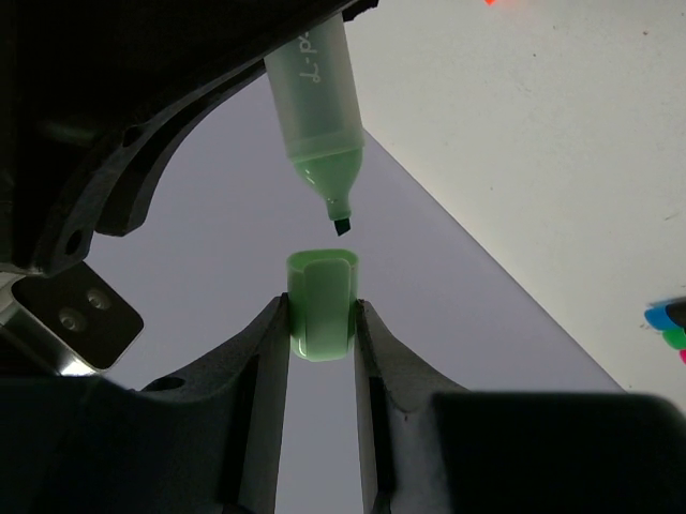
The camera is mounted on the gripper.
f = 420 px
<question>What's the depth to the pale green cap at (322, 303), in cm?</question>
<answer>About 13.7 centimeters</answer>
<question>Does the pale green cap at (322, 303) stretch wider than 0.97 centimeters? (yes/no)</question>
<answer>Yes</answer>
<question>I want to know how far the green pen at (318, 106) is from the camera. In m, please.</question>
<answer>About 0.116 meters</answer>
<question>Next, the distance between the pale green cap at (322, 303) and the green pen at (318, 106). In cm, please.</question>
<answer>About 6.1 centimeters</answer>
